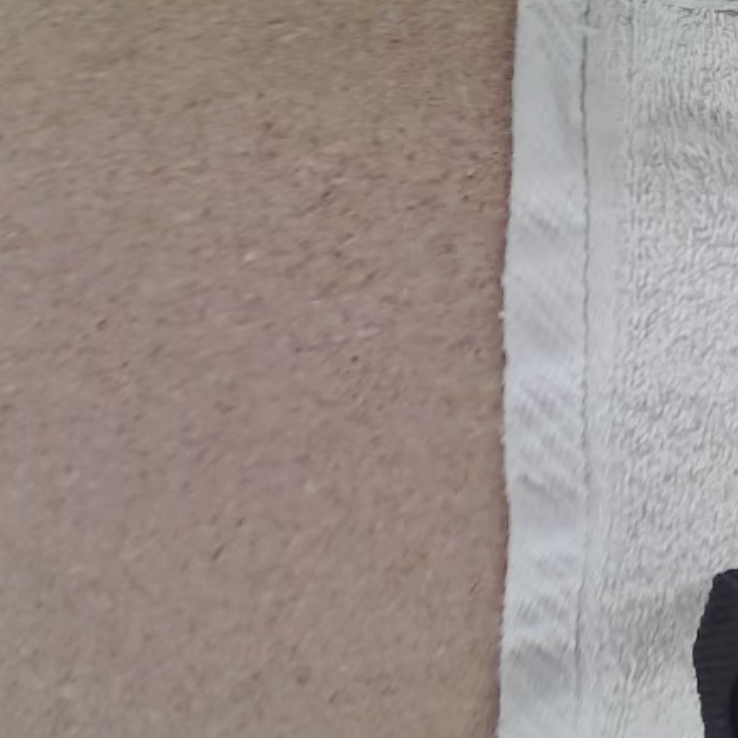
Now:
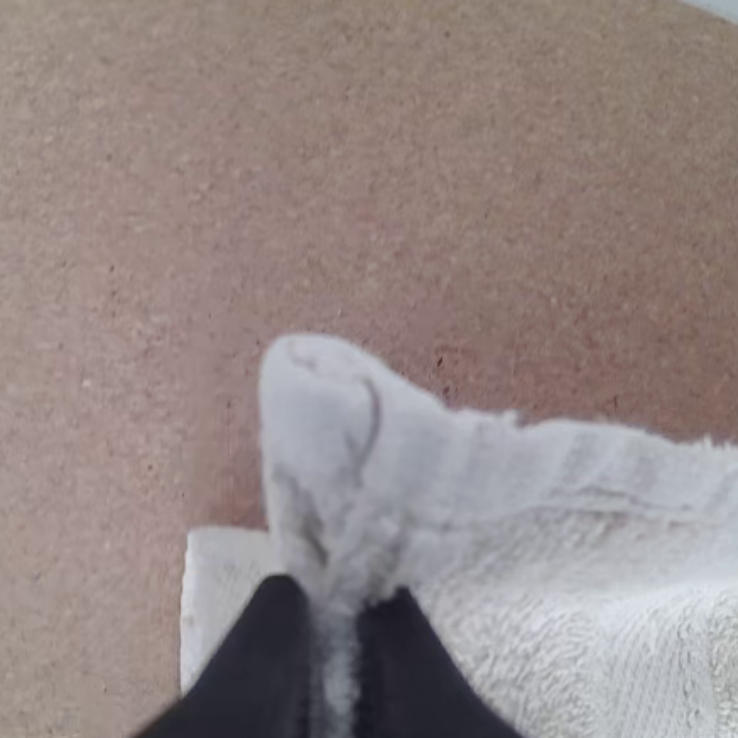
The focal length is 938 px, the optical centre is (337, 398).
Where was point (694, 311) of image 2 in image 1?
out of view
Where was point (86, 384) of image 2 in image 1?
[250, 257]
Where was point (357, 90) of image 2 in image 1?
out of view
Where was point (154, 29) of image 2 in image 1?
out of view
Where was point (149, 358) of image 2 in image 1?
[334, 206]
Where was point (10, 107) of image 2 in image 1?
out of view
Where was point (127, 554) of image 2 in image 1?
[348, 497]
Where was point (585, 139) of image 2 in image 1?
out of view
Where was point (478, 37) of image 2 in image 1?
out of view
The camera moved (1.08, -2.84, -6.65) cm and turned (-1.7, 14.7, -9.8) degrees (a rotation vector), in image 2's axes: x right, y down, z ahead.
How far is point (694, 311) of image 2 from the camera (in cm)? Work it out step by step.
In image 1: out of view, so can't triangulate
Estimated depth ≈ 22.5 cm
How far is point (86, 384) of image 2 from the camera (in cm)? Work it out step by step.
In image 1: (250, 257)
Lens distortion: too large to triangulate
Estimated depth ≈ 20.4 cm
